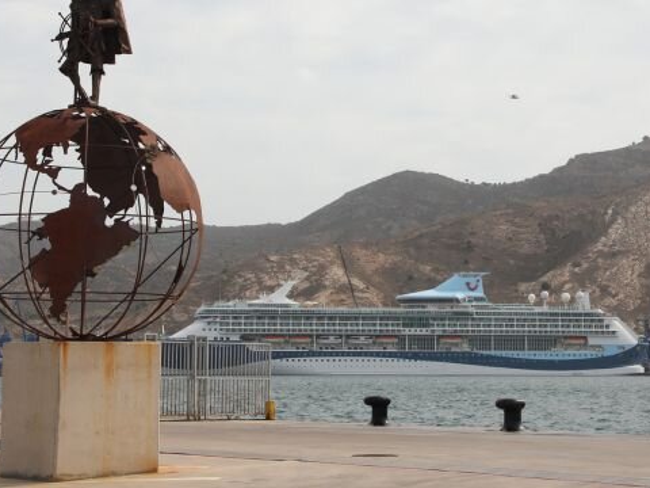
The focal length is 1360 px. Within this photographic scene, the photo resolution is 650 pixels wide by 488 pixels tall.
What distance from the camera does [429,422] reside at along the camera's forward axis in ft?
138

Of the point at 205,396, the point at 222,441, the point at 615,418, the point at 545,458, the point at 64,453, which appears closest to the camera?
the point at 64,453

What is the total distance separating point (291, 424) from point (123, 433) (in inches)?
413

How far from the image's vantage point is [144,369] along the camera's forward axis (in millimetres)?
12544

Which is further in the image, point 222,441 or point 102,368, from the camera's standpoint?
point 222,441

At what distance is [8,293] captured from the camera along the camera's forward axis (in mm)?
12556

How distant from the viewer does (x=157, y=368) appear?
1268 cm

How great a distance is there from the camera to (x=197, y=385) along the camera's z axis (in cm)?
2405

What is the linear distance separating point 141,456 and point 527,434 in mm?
9098

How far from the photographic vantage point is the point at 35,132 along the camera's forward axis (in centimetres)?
1230

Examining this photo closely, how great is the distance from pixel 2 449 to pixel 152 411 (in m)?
1.39

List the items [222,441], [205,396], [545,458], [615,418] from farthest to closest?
[615,418], [205,396], [222,441], [545,458]

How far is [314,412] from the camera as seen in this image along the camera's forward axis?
48.3 metres

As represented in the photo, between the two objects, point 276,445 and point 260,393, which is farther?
point 260,393

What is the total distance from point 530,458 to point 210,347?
11.1 metres

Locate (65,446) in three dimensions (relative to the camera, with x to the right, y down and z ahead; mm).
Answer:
(-2267, 1769, 11890)

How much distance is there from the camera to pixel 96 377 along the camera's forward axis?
39.8 ft

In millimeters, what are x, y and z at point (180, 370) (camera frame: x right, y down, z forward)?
(-2649, 2325, 24977)

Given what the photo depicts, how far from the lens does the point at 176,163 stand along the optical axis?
12.9m

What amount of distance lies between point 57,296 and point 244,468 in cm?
246

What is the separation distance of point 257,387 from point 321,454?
10.8 metres

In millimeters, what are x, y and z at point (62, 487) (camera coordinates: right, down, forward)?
(-2218, 2057, 11514)

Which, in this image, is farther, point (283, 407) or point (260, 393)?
point (283, 407)
